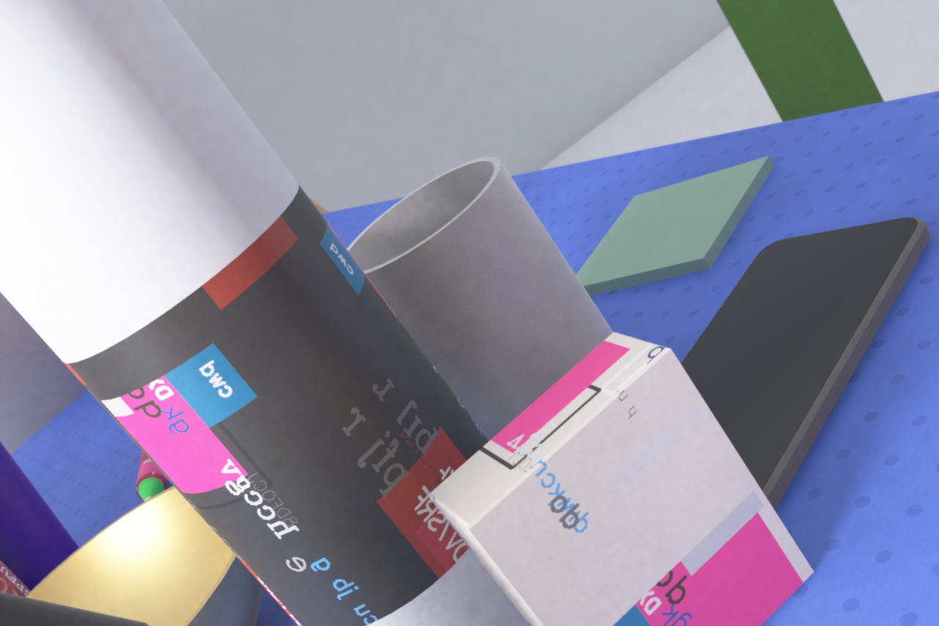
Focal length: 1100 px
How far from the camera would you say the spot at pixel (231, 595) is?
0.404 m
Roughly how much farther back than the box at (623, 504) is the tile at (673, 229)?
0.259 m
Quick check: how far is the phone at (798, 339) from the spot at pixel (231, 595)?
0.225 m
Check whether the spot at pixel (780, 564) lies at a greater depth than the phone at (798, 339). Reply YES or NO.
NO
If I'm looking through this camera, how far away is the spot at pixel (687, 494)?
0.283 m
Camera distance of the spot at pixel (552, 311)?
0.417 m
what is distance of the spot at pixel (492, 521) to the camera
0.262 m
